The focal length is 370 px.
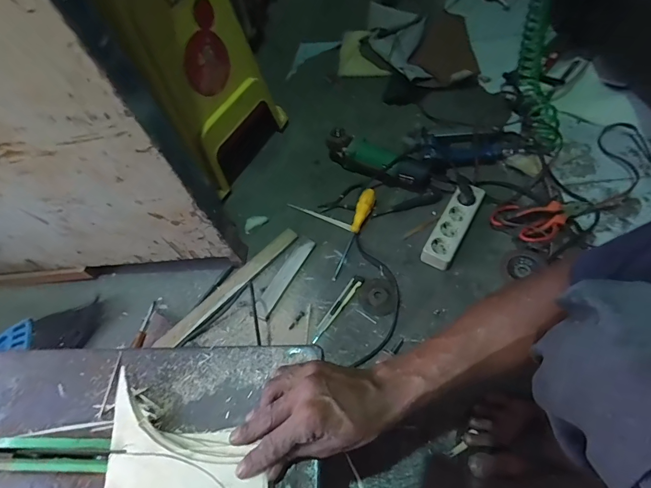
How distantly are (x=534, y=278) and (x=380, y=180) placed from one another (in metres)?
0.53

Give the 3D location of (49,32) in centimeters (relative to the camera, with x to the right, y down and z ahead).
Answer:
(-27.1, -20.7, 36.5)

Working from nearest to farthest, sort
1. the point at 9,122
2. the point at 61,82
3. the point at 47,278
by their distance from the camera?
the point at 61,82, the point at 9,122, the point at 47,278

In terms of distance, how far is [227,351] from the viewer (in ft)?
1.44

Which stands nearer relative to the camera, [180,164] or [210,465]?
[210,465]

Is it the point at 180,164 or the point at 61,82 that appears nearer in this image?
the point at 61,82

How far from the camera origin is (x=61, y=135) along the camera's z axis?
1.547ft

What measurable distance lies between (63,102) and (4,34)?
7.9cm

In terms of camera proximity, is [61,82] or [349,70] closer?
[61,82]

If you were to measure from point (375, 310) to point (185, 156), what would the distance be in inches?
16.87

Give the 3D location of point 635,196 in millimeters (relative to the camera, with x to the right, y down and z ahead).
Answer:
(657, -100, 789)

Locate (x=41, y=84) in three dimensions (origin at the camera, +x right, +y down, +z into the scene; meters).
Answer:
(-0.314, -0.177, 0.413)

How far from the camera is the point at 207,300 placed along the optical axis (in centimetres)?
73.6

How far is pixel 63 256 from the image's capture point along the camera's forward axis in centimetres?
74.5

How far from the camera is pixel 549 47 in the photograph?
126.2 centimetres

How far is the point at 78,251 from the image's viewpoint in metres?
0.73

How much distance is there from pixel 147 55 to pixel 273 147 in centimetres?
35.5

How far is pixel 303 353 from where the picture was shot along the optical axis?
0.43 meters

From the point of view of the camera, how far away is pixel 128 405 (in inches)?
15.68

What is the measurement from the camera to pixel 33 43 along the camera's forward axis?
1.230 feet

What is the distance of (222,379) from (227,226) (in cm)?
35.0

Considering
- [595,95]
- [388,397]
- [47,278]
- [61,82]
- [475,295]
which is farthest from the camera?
[595,95]

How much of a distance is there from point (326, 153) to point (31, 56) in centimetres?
62.7
